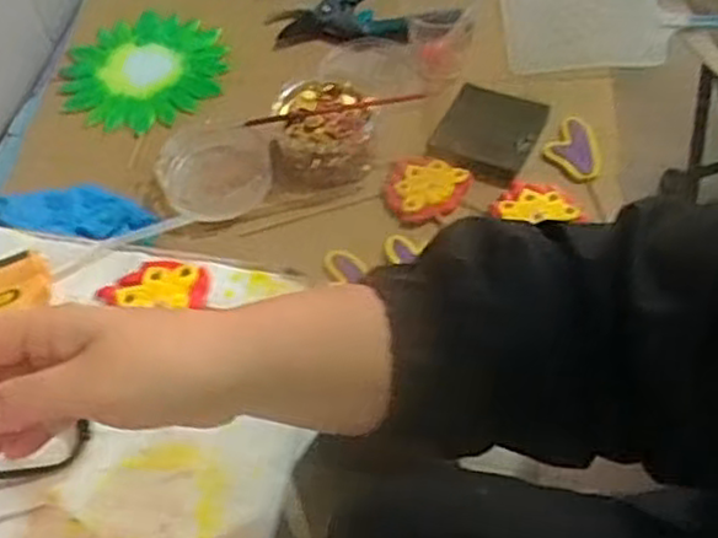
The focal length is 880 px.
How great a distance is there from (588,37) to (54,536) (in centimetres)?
72.7

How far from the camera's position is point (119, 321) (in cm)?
36.6

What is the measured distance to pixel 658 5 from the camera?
0.979m

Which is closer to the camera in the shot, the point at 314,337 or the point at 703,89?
the point at 314,337

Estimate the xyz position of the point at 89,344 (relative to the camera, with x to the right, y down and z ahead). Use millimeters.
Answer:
(-111, 31, 360)

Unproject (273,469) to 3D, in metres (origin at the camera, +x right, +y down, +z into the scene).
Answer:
(-0.050, 0.118, 0.518)

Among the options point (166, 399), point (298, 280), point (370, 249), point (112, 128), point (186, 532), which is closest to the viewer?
point (166, 399)

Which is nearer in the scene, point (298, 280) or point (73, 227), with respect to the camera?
point (298, 280)

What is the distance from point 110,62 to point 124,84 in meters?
0.035

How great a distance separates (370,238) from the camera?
2.678ft

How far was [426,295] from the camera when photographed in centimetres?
38.5

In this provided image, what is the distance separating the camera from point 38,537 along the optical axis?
51.1 cm

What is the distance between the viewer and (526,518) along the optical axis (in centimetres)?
57.0

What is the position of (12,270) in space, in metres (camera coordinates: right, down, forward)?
(-0.230, 0.001, 0.583)

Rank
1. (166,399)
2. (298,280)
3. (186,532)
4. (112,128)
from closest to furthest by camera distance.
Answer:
(166,399), (186,532), (298,280), (112,128)

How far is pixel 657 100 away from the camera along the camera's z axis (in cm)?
136.3

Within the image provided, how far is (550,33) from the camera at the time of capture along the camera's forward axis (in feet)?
3.077

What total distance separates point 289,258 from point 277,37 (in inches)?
11.54

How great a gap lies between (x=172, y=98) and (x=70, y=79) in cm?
12.4

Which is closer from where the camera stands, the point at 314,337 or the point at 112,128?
the point at 314,337

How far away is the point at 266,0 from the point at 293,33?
0.263ft

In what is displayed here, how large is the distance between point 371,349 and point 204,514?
190 millimetres

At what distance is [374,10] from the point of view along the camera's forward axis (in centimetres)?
97.8
